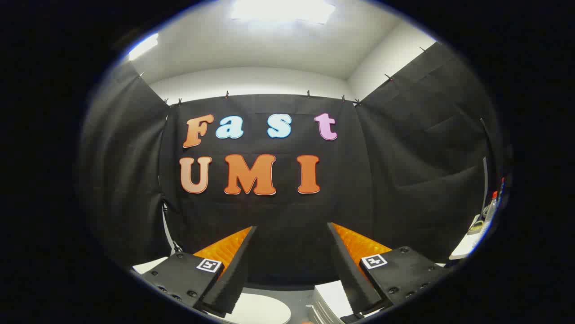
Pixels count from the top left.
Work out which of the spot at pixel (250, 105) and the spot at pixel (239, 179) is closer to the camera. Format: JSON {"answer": "spot at pixel (239, 179)"}
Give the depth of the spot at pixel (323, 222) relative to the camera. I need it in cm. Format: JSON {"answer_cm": 104.7}
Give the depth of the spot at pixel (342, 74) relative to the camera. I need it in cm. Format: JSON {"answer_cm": 239.1}
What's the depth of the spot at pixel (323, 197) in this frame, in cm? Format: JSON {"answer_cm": 109.0}
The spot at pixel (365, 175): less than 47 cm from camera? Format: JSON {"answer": false}
